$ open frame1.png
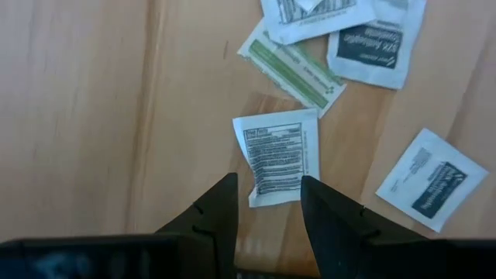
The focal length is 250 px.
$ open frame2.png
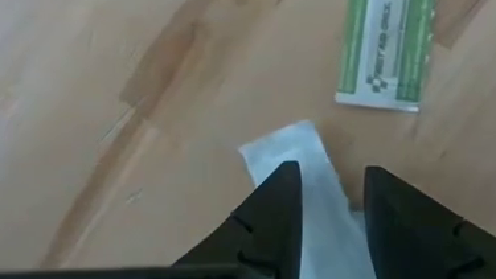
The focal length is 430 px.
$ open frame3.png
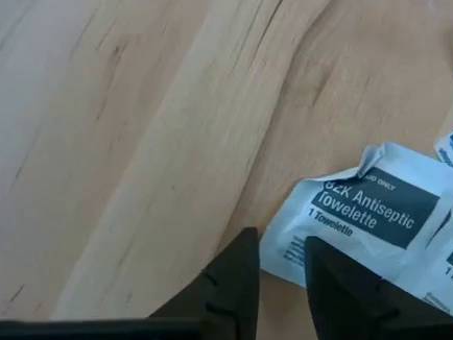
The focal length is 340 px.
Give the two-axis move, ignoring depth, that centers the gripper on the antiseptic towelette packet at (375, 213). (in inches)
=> right by 1.1, up by 0.5
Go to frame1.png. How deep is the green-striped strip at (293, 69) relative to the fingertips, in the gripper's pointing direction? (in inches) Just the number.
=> 1.9
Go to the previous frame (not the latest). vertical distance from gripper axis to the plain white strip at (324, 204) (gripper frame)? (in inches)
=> down by 0.3
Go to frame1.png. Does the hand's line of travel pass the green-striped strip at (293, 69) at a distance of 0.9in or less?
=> no
